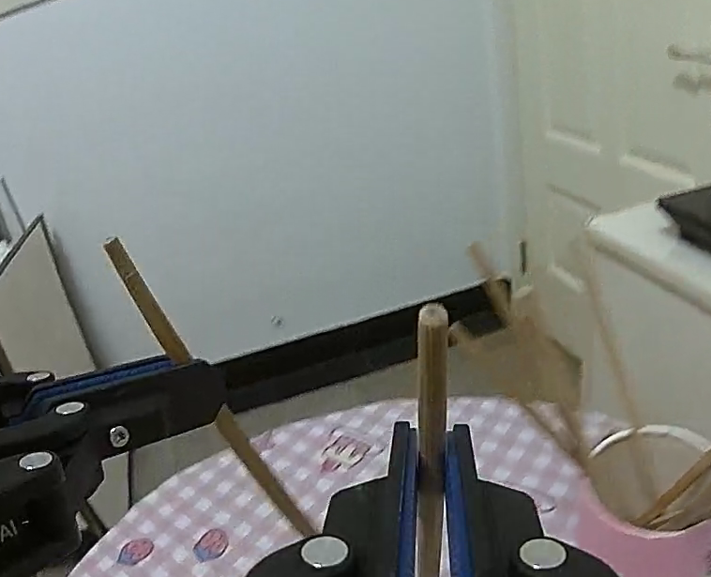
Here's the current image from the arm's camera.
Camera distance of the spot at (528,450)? Approximately 43.7 cm
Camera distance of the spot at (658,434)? Approximately 28.7 cm
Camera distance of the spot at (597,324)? Approximately 67.3 cm
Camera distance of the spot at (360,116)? Approximately 159.5 cm
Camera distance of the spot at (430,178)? Approximately 172.5 cm
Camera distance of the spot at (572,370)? Approximately 162.6 cm
